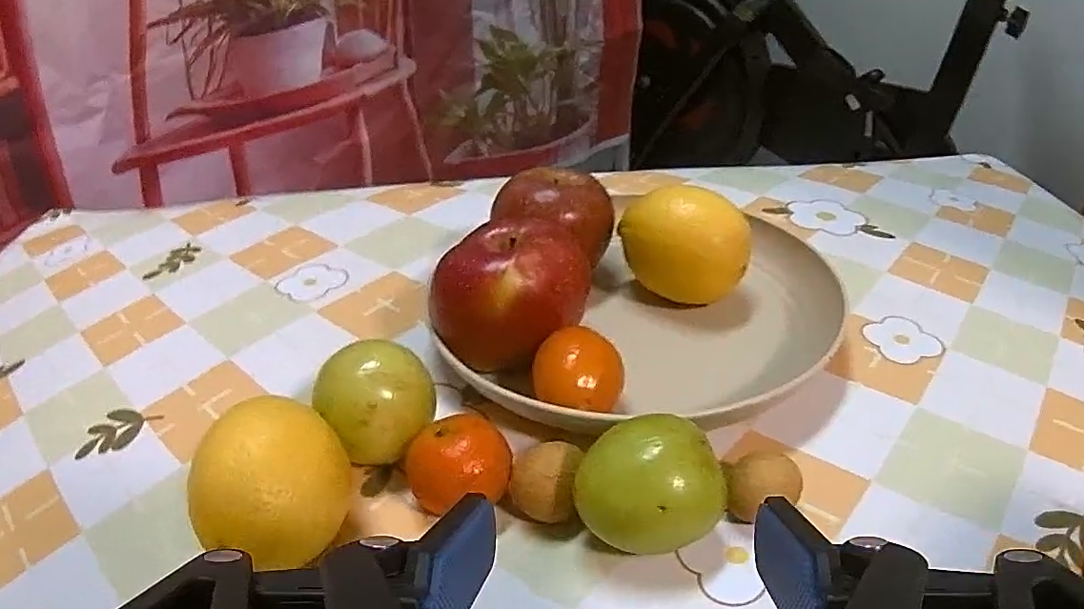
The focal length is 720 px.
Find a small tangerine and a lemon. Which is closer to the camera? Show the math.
Small tangerine: pixel (580, 369), depth ≈ 26.4 cm
Lemon: pixel (685, 256), depth ≈ 32.3 cm
Comparison: 26.4 < 32.3
Answer: small tangerine
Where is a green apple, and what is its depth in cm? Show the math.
Position in the image: (651, 485)
Edges: (580, 519), (714, 454)
Size in the image = √((714 − 580)² + (519 − 454)²) = 149 px
Actual size ≈ 4.6 cm
Distance = focal length × actual size / size in the image = 720 × 4.6 / 149 = 22.2 cm
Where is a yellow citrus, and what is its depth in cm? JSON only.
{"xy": [270, 480], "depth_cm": 19.4}
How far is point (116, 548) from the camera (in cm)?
21.6
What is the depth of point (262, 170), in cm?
82.8
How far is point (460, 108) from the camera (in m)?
1.049
